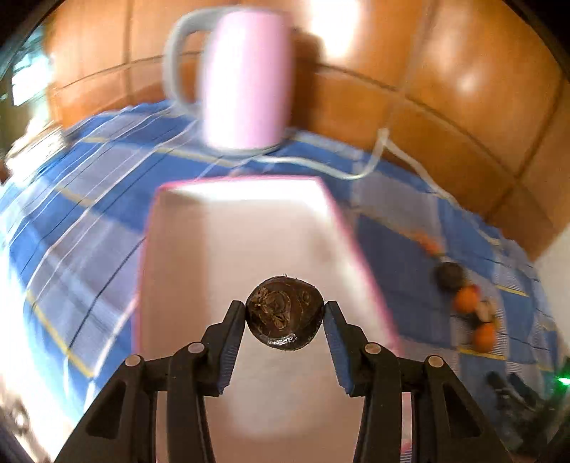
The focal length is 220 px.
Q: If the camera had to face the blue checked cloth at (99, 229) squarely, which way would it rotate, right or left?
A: left
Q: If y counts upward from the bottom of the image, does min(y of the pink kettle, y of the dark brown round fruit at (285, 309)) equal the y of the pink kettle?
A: no
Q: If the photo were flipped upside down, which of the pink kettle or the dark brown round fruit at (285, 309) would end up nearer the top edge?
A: the dark brown round fruit
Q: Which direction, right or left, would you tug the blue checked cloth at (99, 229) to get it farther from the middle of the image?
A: left
